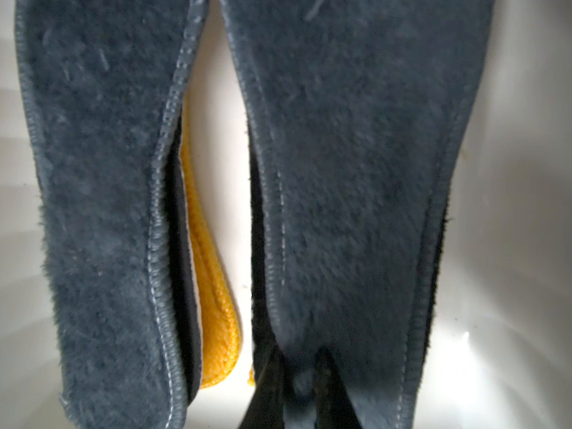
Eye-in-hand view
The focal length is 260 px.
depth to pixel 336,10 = 7.1 centimeters
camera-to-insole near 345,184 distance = 7.3 centimeters
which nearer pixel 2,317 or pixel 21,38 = pixel 21,38
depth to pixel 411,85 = 7.1 centimeters
